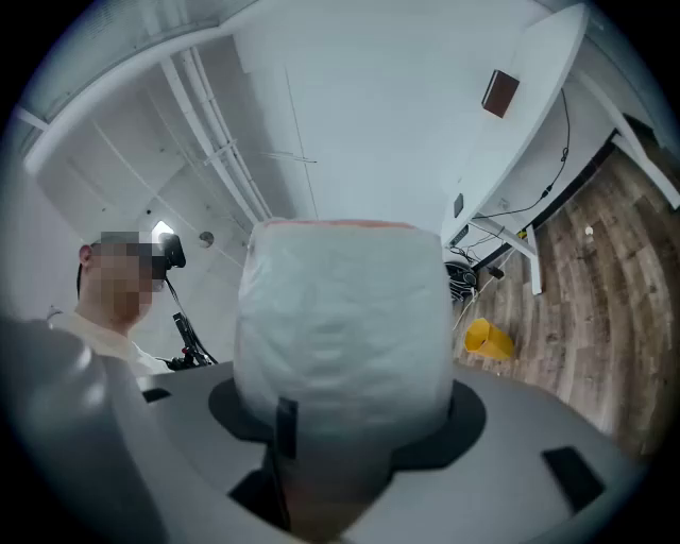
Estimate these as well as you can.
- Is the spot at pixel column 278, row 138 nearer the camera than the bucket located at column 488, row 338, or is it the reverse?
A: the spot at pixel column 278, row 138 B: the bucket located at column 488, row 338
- B: the bucket located at column 488, row 338
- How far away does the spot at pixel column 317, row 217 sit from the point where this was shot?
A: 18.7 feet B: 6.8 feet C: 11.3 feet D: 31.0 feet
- B: 6.8 feet
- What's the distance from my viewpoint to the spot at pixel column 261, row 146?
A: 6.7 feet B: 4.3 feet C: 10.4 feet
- B: 4.3 feet
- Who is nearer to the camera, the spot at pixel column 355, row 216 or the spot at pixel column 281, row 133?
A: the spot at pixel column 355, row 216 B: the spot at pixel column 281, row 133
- B: the spot at pixel column 281, row 133
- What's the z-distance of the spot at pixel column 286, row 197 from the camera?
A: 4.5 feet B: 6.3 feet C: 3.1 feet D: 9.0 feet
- B: 6.3 feet
